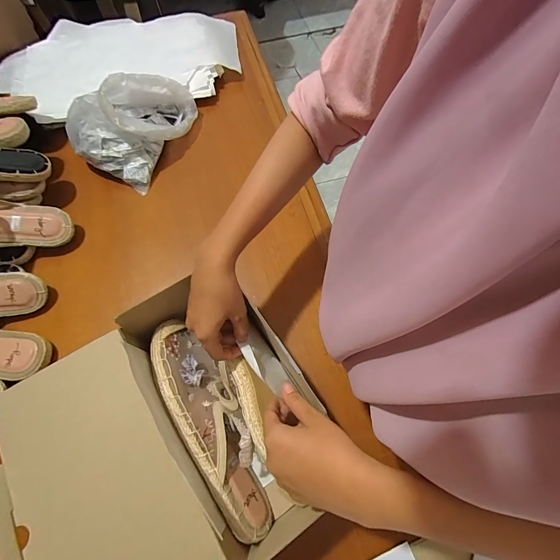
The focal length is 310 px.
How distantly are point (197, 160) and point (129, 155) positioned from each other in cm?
12.5

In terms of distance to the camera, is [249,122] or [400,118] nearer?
[400,118]

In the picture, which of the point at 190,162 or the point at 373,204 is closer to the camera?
the point at 373,204

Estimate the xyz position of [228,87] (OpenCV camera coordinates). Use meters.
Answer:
(-0.116, -0.433, 0.702)

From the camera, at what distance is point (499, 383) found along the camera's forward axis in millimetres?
149

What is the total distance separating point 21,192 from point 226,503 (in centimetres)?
58.9

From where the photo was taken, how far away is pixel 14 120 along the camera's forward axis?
0.56 meters

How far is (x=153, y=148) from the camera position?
601 mm

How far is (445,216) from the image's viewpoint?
0.17 meters

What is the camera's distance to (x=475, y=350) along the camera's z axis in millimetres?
165

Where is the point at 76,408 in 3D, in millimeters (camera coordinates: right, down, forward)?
(-222, 140, 341)

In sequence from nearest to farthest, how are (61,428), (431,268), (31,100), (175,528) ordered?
(431,268) < (175,528) < (61,428) < (31,100)

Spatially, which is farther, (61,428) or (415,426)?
(61,428)

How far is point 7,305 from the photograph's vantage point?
1.551ft

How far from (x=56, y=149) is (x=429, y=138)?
74.5 cm

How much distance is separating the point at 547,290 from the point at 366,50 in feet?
0.71

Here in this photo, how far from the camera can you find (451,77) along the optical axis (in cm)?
14.9

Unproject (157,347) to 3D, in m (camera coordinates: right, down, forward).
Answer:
(-0.155, 0.085, 0.392)

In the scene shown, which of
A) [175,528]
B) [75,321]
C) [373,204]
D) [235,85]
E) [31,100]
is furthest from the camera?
[235,85]

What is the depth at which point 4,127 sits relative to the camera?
0.55m

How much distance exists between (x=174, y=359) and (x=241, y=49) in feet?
2.49

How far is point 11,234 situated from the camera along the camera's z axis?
20.00 inches

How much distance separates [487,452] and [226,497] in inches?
10.54
